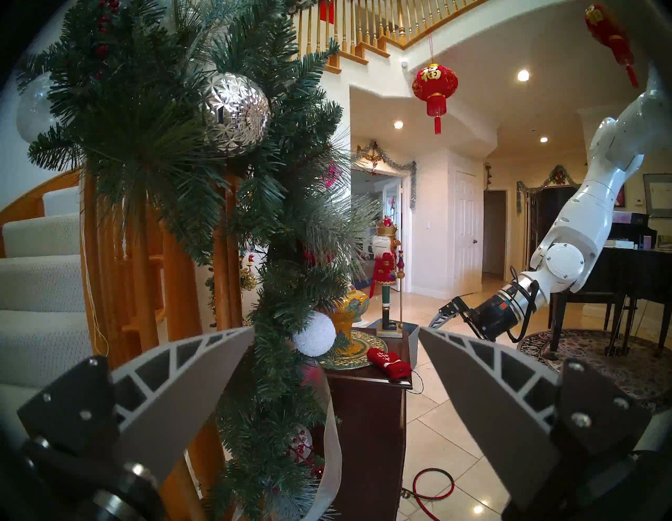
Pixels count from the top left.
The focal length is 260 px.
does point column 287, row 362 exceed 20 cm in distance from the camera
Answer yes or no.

yes

